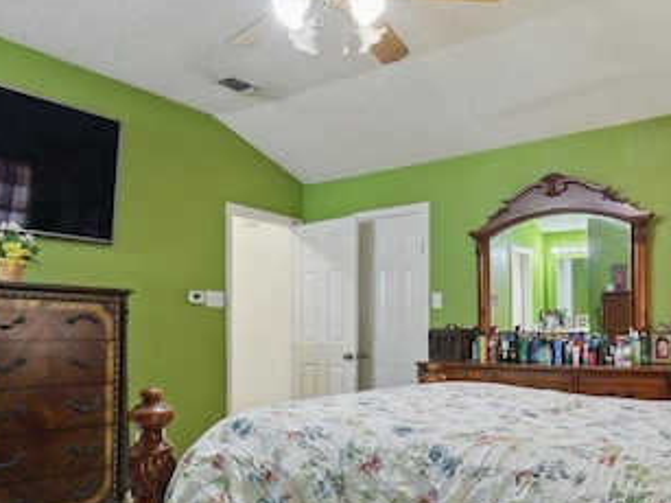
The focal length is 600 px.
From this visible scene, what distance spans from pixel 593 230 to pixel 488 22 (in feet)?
5.06

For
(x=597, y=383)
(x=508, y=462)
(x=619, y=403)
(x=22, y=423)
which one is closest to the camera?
(x=508, y=462)

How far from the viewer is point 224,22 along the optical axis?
3481 millimetres

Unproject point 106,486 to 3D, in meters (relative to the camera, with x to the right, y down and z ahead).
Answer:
(-1.30, 1.34, 3.31)

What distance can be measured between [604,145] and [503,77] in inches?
33.5

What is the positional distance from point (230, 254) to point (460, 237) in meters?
1.80

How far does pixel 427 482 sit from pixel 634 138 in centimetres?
348

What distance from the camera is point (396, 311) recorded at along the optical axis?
490 cm

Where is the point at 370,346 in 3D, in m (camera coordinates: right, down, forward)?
(0.30, 0.82, 5.01)

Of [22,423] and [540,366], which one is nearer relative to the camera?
[22,423]

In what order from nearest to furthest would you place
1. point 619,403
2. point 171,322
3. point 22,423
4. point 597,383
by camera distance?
1. point 619,403
2. point 22,423
3. point 597,383
4. point 171,322

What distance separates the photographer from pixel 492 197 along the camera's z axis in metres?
4.51

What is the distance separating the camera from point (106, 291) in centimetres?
345

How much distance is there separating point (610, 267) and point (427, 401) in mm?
2530

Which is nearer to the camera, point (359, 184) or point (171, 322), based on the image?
point (171, 322)

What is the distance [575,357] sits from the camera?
387 centimetres

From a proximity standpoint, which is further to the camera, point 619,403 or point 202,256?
point 202,256

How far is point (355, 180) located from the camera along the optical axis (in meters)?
5.30

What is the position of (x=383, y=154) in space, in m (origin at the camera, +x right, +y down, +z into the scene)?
(0.39, -0.74, 4.94)

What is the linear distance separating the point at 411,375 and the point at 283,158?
2131mm

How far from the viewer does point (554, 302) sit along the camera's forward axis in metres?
4.12

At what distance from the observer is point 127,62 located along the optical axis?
3979 millimetres

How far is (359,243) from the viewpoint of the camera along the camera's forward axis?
5089mm
